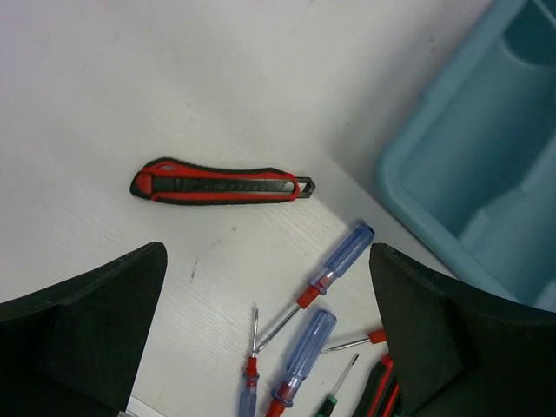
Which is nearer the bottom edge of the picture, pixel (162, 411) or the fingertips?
Pixel (162, 411).
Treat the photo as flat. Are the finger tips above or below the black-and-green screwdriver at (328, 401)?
Above.
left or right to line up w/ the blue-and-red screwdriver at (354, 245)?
right
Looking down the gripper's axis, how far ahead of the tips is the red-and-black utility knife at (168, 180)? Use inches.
4.7
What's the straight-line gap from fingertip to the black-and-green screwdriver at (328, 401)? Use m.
0.261
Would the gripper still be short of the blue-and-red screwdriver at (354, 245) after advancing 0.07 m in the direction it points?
Yep.
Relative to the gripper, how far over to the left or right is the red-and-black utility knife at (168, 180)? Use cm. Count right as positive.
-8.7
